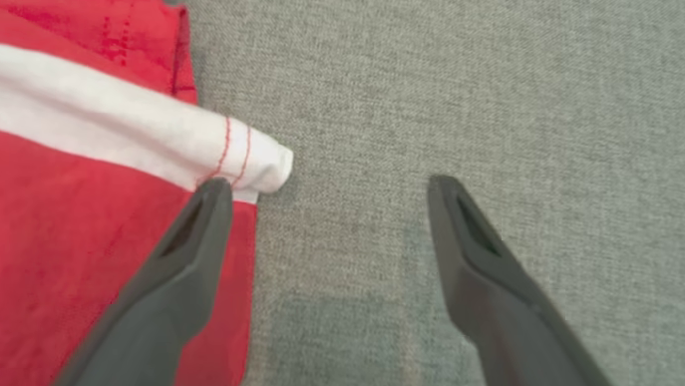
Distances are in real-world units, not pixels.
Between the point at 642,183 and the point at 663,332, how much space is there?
1.70 inches

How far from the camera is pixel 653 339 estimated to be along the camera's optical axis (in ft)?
0.47

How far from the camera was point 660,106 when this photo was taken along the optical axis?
0.16 m

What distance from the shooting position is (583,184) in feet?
0.50

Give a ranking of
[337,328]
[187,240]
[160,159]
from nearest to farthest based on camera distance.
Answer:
1. [187,240]
2. [160,159]
3. [337,328]

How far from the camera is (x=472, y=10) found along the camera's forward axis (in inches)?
6.42

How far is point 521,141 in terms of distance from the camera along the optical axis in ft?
0.50

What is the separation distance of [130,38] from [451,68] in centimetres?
9.5

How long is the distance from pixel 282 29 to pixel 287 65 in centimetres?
1.3

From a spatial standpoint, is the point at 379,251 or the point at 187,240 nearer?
the point at 187,240

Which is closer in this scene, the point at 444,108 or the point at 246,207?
the point at 246,207

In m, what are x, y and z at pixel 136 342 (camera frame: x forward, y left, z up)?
(0.068, 0.028, -0.021)

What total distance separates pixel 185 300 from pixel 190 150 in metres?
0.04

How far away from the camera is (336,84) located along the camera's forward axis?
0.487 ft

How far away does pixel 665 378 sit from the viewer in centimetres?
14.3

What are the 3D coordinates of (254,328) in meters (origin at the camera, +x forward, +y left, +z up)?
(0.129, 0.023, -0.035)

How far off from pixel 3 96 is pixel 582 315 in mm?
153

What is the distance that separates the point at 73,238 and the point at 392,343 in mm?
82

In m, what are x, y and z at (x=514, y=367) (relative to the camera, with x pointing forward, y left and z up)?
(0.074, -0.024, -0.025)

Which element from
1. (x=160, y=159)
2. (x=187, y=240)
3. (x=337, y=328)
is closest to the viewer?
(x=187, y=240)

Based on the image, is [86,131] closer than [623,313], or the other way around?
[86,131]

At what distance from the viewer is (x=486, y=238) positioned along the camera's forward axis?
0.301 feet

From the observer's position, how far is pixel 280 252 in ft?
0.44
